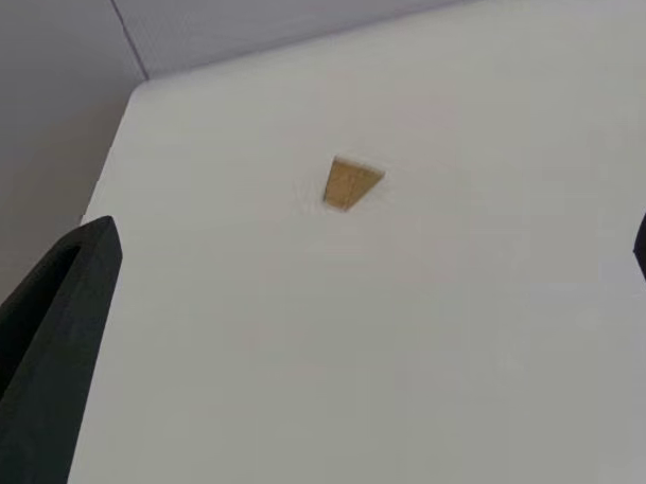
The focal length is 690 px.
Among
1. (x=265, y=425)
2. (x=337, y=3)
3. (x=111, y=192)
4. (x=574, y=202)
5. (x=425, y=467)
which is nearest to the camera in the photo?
(x=425, y=467)

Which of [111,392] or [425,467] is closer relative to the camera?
[425,467]

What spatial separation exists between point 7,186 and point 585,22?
0.666 meters

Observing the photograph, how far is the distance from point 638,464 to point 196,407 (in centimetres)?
23.1

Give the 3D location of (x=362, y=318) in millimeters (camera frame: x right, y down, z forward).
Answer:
(24, 46, 410)

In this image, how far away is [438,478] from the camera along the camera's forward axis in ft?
1.049

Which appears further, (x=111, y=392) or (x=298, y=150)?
(x=298, y=150)

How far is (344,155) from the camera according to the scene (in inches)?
21.57

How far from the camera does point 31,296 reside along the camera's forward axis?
9.9 centimetres

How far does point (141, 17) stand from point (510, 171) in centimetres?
42.8

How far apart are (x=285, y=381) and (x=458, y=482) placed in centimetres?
11.5

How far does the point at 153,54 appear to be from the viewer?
2.408ft

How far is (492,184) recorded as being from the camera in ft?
1.561

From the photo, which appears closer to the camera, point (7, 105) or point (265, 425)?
point (265, 425)

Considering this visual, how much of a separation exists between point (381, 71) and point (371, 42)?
0.061 metres

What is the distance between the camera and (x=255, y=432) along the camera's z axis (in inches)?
14.39

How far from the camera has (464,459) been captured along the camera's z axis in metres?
0.324

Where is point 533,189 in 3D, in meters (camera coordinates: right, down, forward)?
(0.142, -0.036, 0.461)

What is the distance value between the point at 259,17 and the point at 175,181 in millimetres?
234

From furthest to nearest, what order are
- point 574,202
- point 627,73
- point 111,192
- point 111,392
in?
point 111,192, point 627,73, point 574,202, point 111,392

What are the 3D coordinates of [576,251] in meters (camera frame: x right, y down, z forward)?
(0.153, 0.006, 0.409)

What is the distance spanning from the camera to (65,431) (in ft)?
0.302

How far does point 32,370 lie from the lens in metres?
0.085
